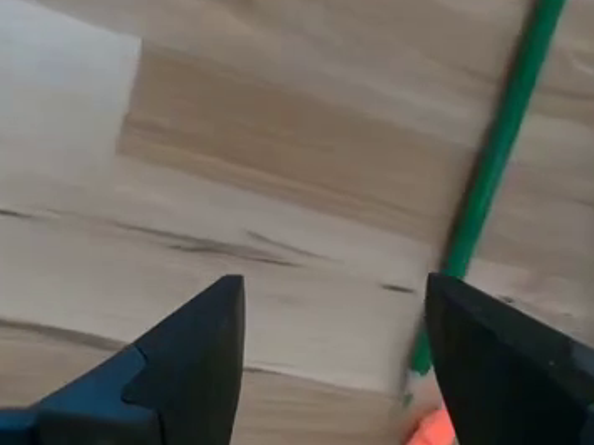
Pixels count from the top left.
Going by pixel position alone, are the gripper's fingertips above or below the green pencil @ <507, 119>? below
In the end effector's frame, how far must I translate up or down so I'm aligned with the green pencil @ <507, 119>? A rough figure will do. 2cm up
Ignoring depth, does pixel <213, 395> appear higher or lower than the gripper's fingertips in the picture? lower
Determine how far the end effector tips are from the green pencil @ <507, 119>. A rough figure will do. 9cm
